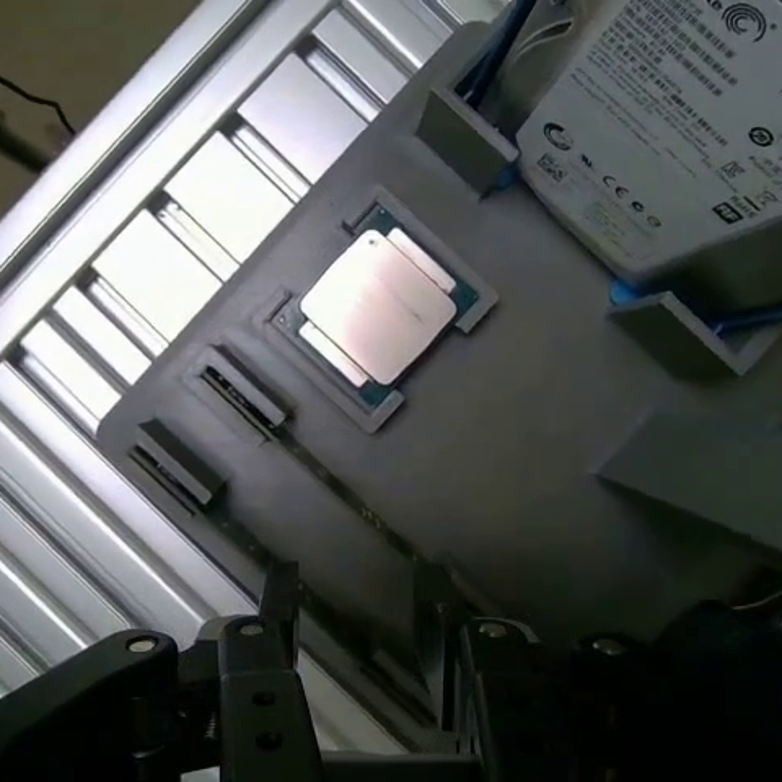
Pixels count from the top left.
Would a 21 millimetres slot accommodate the square processor widthwise? Return JSON. Answer: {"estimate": false}
Could you estimate how far the square processor is from the camera in millimeters? Return JSON. Answer: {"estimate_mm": 215}
